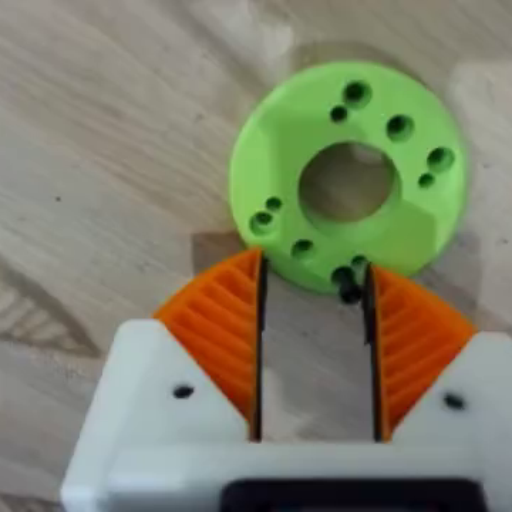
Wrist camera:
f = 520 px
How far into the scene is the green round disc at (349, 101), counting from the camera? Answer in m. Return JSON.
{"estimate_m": 0.192}
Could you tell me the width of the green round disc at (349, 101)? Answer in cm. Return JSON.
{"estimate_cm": 8.7}
